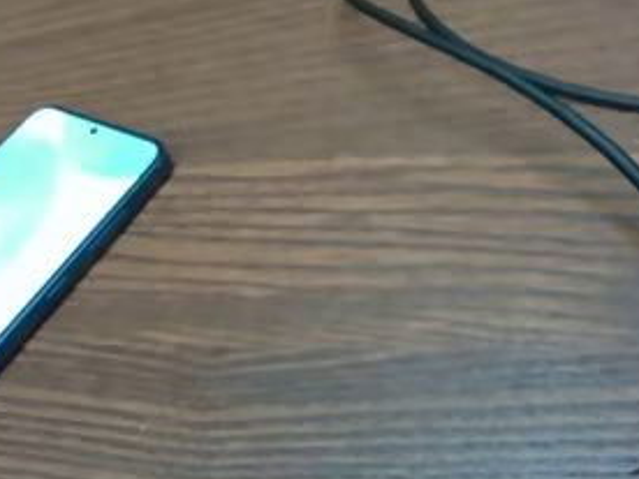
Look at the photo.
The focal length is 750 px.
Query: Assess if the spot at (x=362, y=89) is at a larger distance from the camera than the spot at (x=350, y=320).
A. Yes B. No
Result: A. Yes
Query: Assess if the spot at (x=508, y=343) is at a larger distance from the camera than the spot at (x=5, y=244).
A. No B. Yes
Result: A. No
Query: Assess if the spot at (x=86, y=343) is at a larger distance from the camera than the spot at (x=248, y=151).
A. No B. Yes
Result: A. No
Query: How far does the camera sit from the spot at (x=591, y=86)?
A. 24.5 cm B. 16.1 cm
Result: A. 24.5 cm
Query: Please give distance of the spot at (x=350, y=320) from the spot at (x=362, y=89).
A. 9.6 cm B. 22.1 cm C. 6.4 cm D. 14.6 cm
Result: A. 9.6 cm
